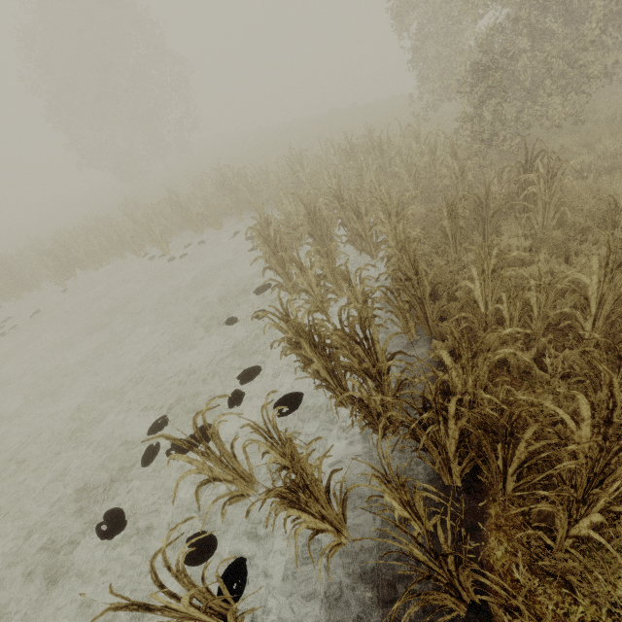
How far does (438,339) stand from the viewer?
16.6 feet

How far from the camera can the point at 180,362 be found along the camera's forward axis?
754 centimetres

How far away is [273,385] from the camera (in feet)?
19.5

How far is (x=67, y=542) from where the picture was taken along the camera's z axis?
197 inches

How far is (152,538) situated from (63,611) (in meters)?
1.33

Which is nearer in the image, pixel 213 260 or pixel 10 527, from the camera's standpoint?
pixel 10 527

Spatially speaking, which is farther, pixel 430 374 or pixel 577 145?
pixel 577 145

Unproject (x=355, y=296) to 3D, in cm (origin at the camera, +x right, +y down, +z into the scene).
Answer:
(77, -25, 544)

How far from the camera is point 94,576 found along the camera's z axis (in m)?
4.44

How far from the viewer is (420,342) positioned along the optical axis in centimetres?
524

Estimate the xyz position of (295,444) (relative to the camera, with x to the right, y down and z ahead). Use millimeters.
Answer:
(-166, 1475, 3432)

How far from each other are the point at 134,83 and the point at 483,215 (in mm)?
25360

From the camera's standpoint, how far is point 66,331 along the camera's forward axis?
11172 millimetres

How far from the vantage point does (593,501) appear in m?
2.11

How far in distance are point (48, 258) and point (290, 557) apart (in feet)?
54.1

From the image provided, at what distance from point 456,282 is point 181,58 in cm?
3268

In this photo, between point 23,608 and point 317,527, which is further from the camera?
point 23,608

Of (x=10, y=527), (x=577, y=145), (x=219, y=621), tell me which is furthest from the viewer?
(x=577, y=145)

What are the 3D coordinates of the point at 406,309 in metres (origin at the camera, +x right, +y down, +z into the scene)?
(1.51, -0.02, 4.91)

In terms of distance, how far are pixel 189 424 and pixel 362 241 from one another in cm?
567

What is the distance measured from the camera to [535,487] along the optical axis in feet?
10.6

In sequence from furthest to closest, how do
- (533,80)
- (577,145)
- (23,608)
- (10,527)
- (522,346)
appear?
1. (533,80)
2. (577,145)
3. (10,527)
4. (23,608)
5. (522,346)
